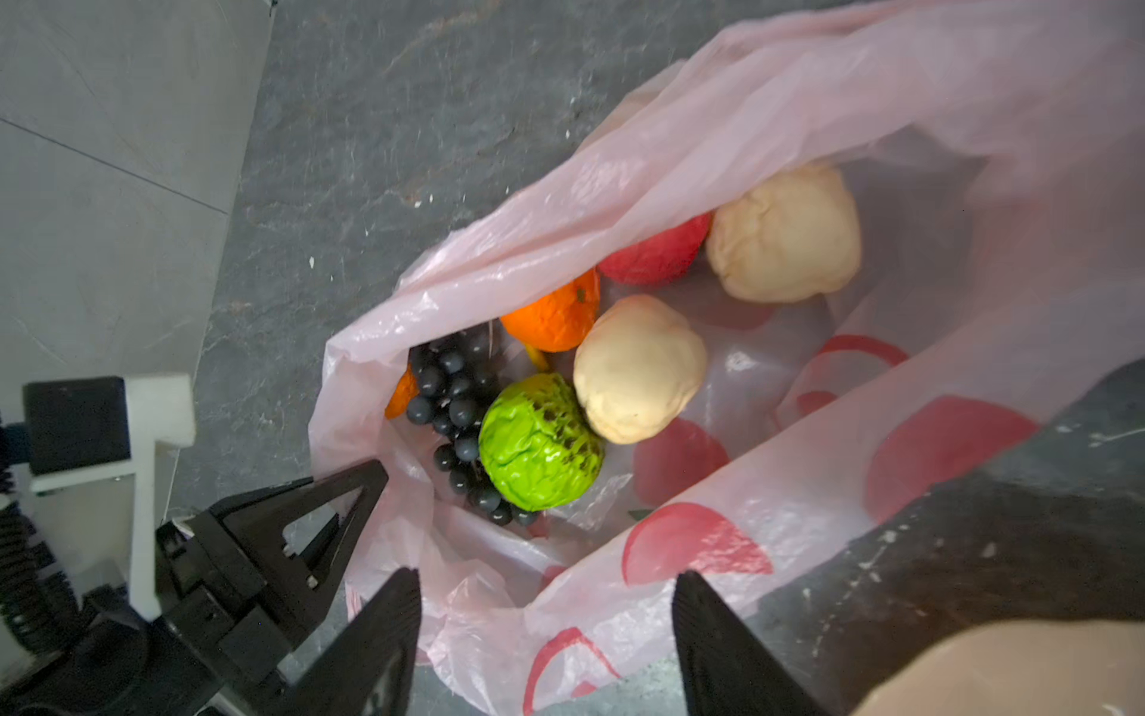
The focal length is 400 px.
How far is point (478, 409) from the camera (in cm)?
25.4
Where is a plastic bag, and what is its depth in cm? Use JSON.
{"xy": [964, 364], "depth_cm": 13.3}
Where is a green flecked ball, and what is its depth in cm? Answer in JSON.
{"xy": [542, 451], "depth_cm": 21.5}
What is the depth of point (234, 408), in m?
0.41
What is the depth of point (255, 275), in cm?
42.0
